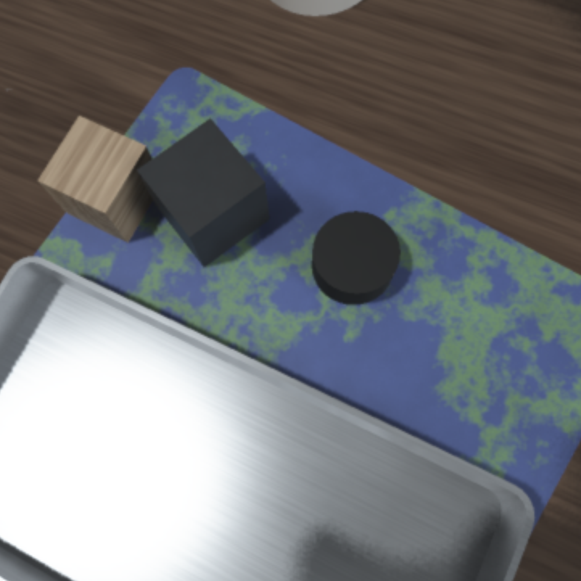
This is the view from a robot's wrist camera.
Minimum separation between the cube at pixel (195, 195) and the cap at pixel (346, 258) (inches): 1.4 inches
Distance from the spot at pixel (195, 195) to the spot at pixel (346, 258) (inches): 3.7 inches
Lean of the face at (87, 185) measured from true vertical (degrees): 90°
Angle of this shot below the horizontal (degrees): 73°
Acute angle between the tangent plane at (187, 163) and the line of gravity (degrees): 90°
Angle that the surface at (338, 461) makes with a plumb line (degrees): 90°
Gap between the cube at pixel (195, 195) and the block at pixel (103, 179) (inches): 0.2 inches
